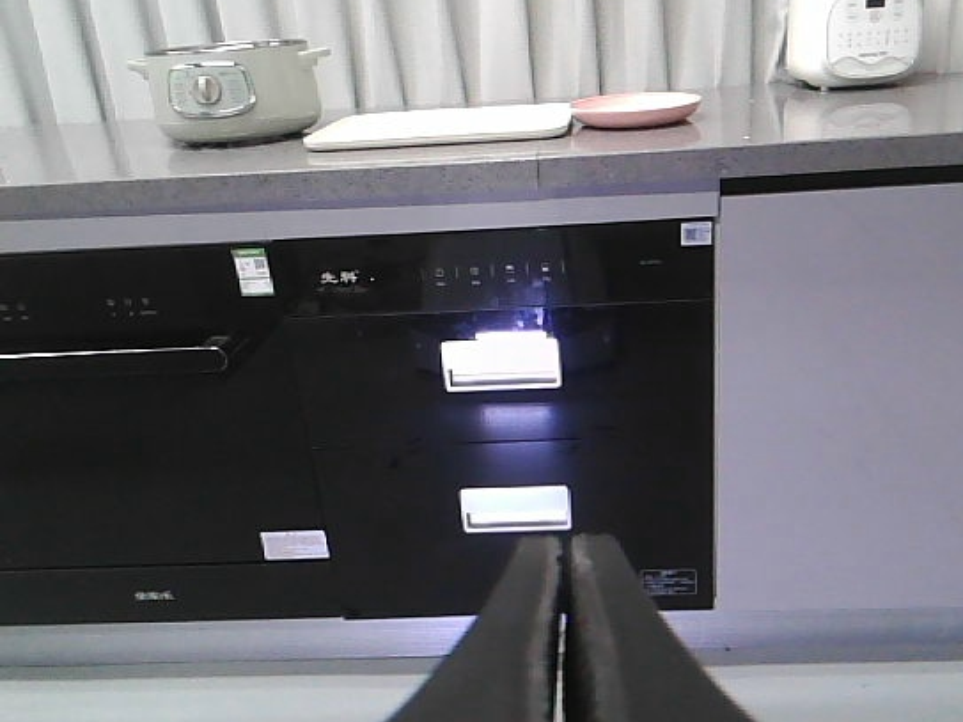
Question: From the image, estimate how long the pot really is.
Answer: 0.23m

